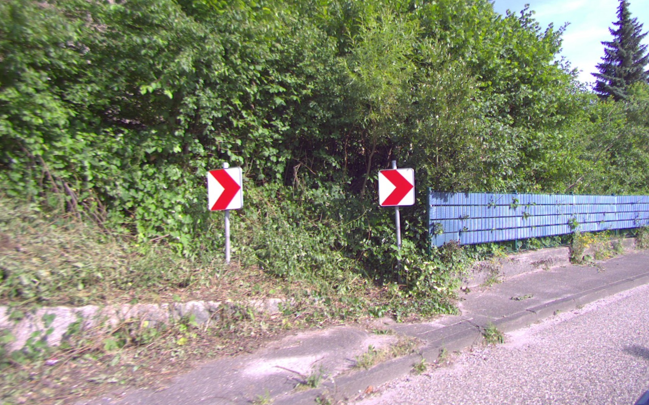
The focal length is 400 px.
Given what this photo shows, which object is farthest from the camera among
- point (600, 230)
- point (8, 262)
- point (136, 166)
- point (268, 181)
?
point (600, 230)

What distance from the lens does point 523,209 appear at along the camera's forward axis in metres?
7.01

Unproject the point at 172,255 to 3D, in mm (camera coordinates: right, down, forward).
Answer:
(-1840, 618, 4904)

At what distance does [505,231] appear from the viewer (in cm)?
666

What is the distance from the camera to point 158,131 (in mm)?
5108

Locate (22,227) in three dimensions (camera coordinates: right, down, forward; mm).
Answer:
(-2865, 231, 3909)

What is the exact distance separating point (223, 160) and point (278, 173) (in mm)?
1582

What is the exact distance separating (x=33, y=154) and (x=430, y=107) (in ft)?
15.5

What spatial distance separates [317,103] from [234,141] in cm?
141

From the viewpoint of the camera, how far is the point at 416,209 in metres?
5.97

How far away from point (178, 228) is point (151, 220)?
0.40 metres

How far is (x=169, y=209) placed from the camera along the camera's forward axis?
16.8 feet

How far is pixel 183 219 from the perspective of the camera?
5.19m

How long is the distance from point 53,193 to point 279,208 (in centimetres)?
289

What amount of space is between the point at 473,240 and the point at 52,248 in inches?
214

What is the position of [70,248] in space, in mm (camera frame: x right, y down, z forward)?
(-2359, 411, 3805)

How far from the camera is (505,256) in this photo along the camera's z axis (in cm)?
635

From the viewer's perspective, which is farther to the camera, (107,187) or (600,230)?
(600,230)

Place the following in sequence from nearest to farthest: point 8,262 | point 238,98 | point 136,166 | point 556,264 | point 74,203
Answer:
point 8,262 → point 74,203 → point 136,166 → point 238,98 → point 556,264

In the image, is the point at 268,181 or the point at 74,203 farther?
the point at 268,181

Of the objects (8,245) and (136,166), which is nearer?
(8,245)

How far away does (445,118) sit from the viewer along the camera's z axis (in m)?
5.51

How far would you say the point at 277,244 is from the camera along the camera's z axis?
5360 millimetres
